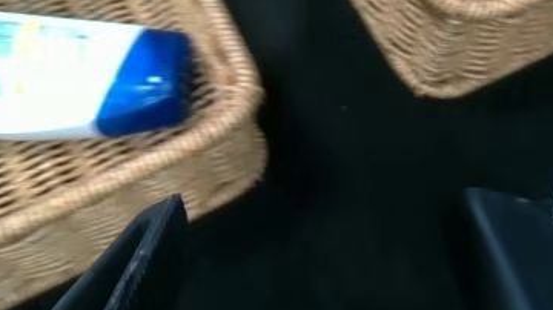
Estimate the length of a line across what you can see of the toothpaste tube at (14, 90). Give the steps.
Real span ≈ 5.5 cm
Edge pixels: (9, 138), (22, 14)
Apparent span = √((22 - 9)² + (138 - 14)²) = 125 px
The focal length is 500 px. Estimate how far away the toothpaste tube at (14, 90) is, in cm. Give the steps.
Depth = focal length × real span / apparent span = 500 × 5.5 / 125 = 22.0 cm
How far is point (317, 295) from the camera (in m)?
0.235
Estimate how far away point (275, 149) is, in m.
0.259
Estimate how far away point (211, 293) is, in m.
0.234
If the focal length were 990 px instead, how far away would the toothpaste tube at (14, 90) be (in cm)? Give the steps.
Depth = focal length × real span / apparent span = 990 × 5.5 / 125 = 43.6 cm
